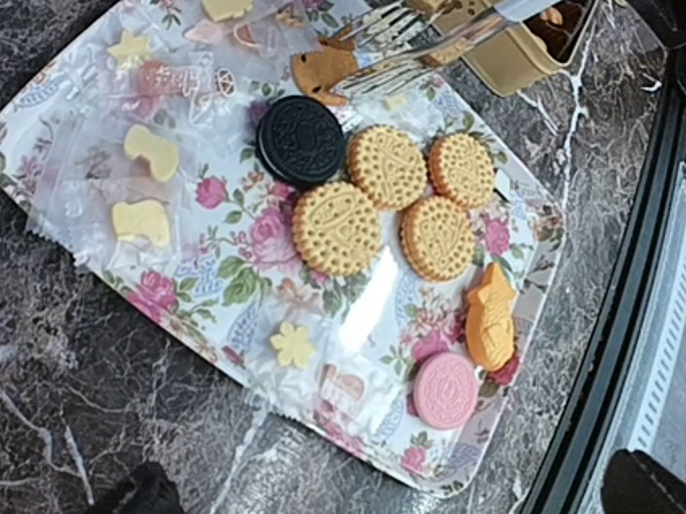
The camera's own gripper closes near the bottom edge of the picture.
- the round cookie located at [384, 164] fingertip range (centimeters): 22
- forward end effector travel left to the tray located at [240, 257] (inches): 6
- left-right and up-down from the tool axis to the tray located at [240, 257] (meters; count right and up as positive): -0.07, -0.04
